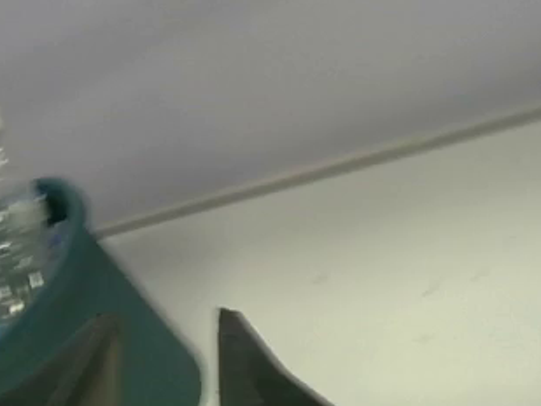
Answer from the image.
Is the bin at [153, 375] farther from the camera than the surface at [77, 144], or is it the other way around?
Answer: the surface at [77, 144]
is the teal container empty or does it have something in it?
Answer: it looks like it has something clear and shiny in it.
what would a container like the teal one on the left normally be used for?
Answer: it's normally used for holding things.
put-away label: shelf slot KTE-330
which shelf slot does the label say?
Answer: slot KTE-330
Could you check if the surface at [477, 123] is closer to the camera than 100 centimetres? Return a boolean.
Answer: true
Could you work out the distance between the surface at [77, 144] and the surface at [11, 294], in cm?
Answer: 44.4 centimetres
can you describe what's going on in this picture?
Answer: a dark teal container sits at the left on a pale, plain surface, with some clear, shiny stuff showing at its top. behind it is a plain greyish wall, and dark blurry shapes that look like gripper fingers poke in from the bottom. the rest of the surface looks mostly empty.
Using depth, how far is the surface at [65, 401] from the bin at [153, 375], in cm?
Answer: 54.2 centimetres
